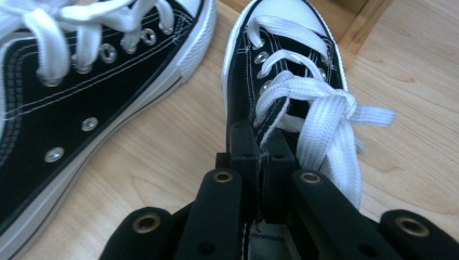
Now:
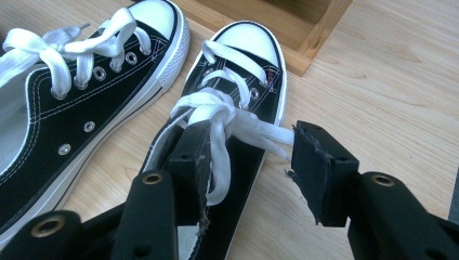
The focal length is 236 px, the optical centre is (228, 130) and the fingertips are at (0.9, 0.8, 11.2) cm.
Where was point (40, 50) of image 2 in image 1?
[24, 11]
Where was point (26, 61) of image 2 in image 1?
[2, 25]
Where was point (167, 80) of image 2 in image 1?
[188, 69]
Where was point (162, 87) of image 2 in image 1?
[182, 76]
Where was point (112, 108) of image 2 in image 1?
[120, 101]
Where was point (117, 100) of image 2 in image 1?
[127, 90]
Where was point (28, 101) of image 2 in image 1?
[3, 87]
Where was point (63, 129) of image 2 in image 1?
[53, 128]
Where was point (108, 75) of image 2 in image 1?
[119, 56]
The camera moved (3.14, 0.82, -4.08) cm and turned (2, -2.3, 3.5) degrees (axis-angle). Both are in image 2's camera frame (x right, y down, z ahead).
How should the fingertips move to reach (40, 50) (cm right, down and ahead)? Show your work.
Same point in image 1: (24, 11)
Lens distortion: small
Without the rotation = (24, 11) rotated by (-2, 2.3, -3.5) degrees = (37, 37)
Disparity in y = 37 - 50 = -13 px
Pixels from centre = 37 - 130 = -93 px
Depth = (focal length × move down - pixels from centre × move ahead) / disparity = (236 × 0.82 - (-93) × (-4.08)) / (-13) = (193.52 - 379.44) / (-13) = -185.92 / (-13) = 14.3 cm
Right of the camera = (x - centre x) × depth / focal length = (40 - 228) × 14.3 / 236 = -11.4 cm
Down from the camera = (y - centre y) × depth / focal length = (50 - 130) × 14.3 / 236 = -4.8 cm
From the fingertips = (right, down, depth) - fingertips = (-11.4, -4.8, 14.3) - (0.9, 0.8, 11.2) = (-12.3, -5.6, 3.1) cm
Between the fingers? no
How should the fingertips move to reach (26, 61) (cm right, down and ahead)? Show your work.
Same point in image 1: (2, 25)
Lens distortion: small, but the point shifts too little to triangulate reliably
Depth ≈ 13.8 cm
Right of the camera ≈ -12.0 cm
Down from the camera ≈ -4.1 cm
From the fingertips = (right, down, depth) - fingertips = (-12.0, -4.1, 13.8) - (0.9, 0.8, 11.2) = (-12.9, -4.9, 2.6) cm
Between the fingers? no
